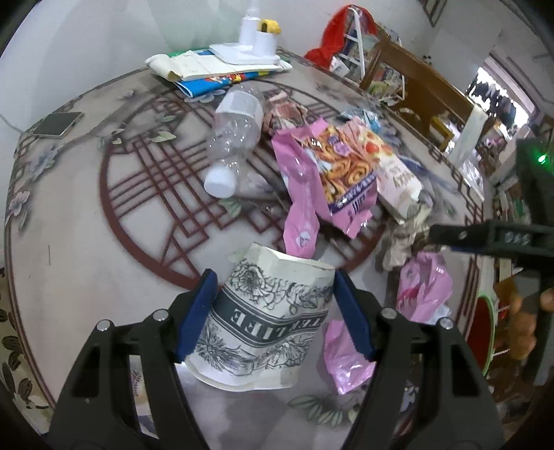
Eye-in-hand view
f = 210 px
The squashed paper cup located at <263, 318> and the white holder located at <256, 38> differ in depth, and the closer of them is the squashed paper cup.
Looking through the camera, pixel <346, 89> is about 478 mm away.
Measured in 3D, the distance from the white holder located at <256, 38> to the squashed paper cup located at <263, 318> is 534 mm.
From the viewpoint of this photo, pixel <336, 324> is 168 mm away.
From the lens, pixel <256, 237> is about 206 mm away.
